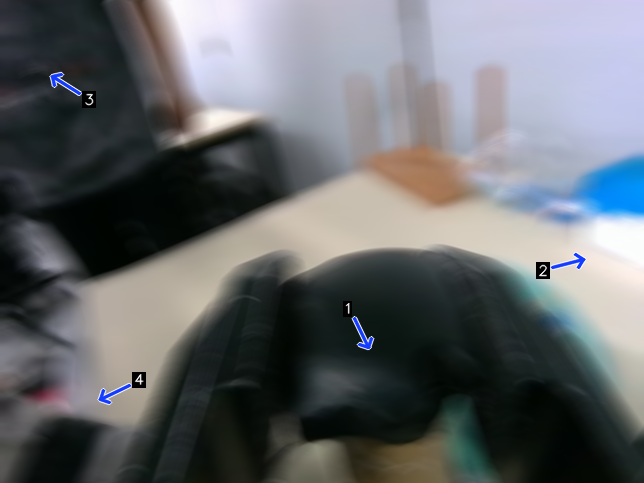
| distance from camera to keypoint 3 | 75.0 cm |
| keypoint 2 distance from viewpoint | 48.8 cm |
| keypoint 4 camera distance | 45.1 cm |
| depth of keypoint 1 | 6.5 cm |
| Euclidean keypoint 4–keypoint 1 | 49.9 cm |
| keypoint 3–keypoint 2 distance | 94.9 cm |
